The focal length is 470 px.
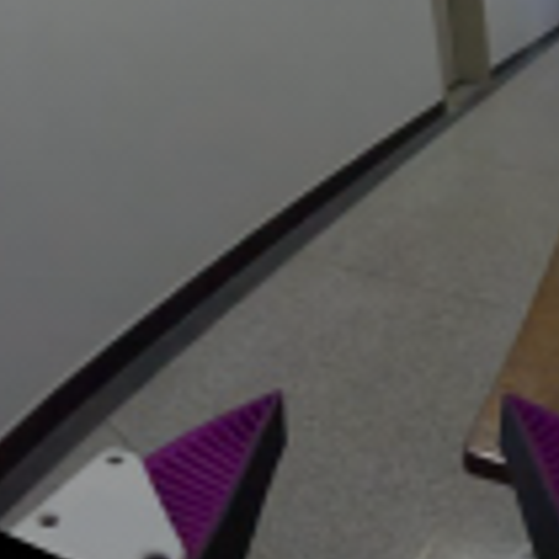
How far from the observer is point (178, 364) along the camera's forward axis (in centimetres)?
160.9

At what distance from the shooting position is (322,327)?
1.56 meters

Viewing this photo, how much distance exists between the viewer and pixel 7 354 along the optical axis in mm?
1313

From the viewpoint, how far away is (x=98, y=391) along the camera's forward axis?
158.7 cm

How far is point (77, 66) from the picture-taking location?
1243 mm

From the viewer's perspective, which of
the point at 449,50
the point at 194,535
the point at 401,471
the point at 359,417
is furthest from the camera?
the point at 449,50

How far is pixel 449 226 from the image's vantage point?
184.4 cm

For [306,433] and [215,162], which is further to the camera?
[215,162]

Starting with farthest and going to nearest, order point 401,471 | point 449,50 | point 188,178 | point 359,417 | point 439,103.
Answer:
1. point 449,50
2. point 439,103
3. point 188,178
4. point 359,417
5. point 401,471

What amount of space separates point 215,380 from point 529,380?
1.29 meters

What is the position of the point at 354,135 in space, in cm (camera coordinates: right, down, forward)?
(37.1, -74.6, 232.3)

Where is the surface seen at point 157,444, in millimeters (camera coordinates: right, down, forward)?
(-391, 497, 1321)

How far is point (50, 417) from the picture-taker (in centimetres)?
144.5

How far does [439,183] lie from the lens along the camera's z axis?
2169mm

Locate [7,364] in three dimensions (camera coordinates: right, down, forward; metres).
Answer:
(-0.921, 0.297, 1.319)

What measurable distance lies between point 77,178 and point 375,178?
5.200ft

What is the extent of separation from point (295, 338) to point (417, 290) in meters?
0.45

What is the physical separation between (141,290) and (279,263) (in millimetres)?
606

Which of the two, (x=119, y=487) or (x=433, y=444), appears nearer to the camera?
(x=119, y=487)

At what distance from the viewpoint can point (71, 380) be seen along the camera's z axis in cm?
149.8

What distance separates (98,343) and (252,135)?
39.98 inches

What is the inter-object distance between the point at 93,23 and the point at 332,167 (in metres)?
1.40

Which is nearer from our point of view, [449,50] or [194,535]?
[194,535]
